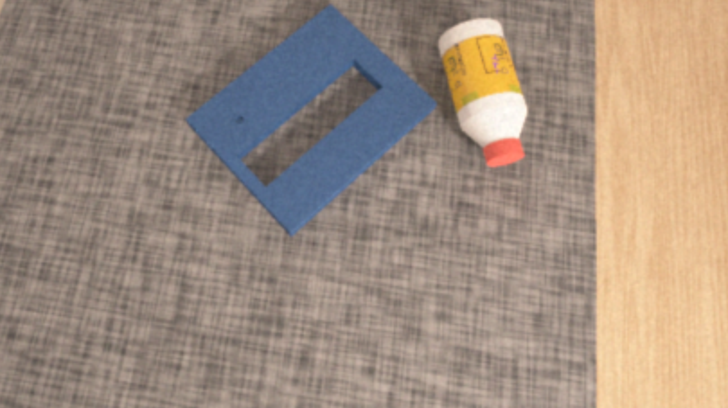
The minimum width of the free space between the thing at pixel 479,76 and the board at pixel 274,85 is 1.4 centimeters.
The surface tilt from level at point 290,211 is 0 degrees.
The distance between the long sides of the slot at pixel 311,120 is 3.7 centimeters.
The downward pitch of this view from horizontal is 74 degrees.
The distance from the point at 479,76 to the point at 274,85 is 17.3 centimeters.
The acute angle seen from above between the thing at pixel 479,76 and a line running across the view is 79 degrees.
